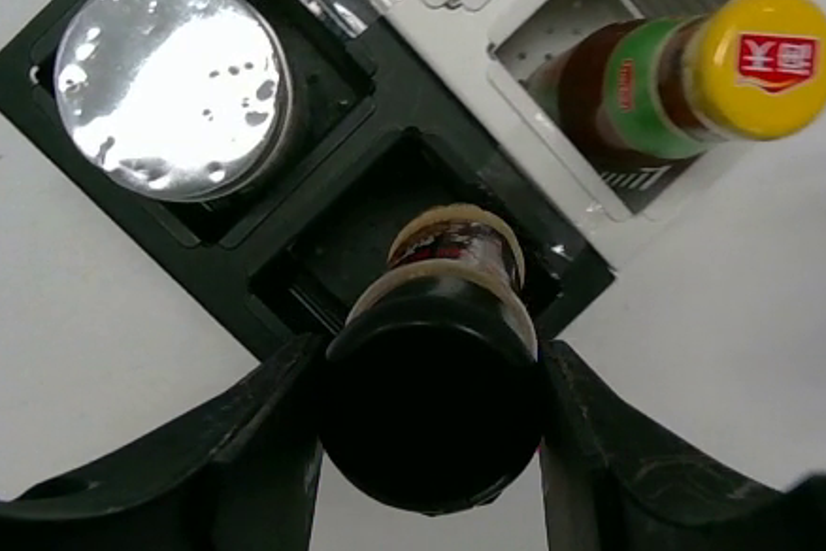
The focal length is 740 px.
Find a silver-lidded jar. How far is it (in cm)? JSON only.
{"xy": [174, 83], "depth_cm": 18.8}
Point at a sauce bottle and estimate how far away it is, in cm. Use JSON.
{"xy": [651, 93], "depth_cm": 19.5}
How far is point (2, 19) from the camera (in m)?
0.341
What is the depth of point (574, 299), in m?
0.254
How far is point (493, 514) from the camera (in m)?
0.404
